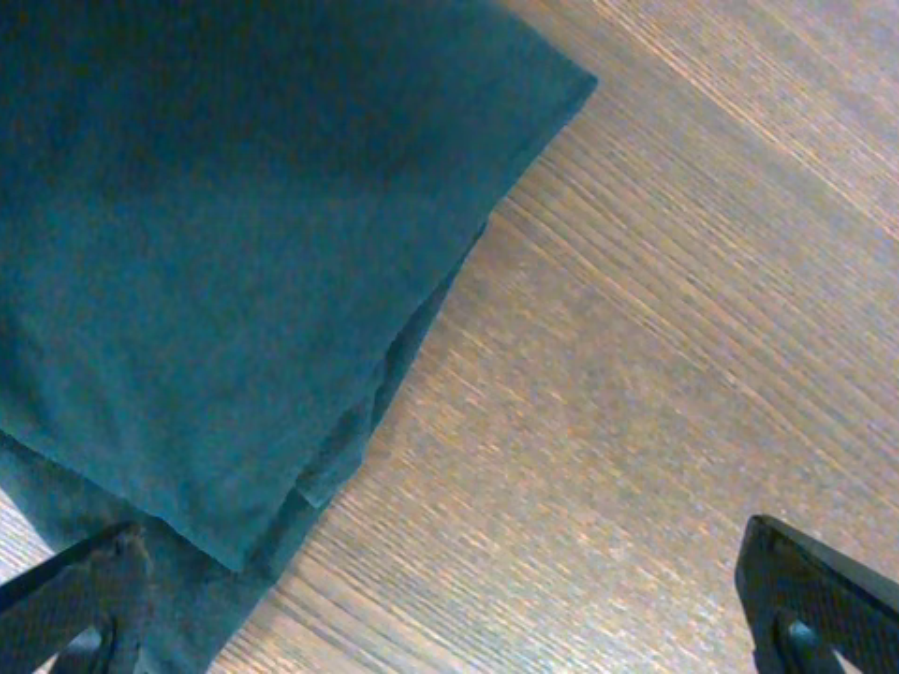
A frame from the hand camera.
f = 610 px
Prompt: The dark green garment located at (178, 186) sits on which side of the fingers, left or right? Reply in plain English.
Response: For the dark green garment, it's left.

Prompt: Distance of the dark green garment from the lens? Reply in plain English.
Response: About 21.4 cm from the camera.

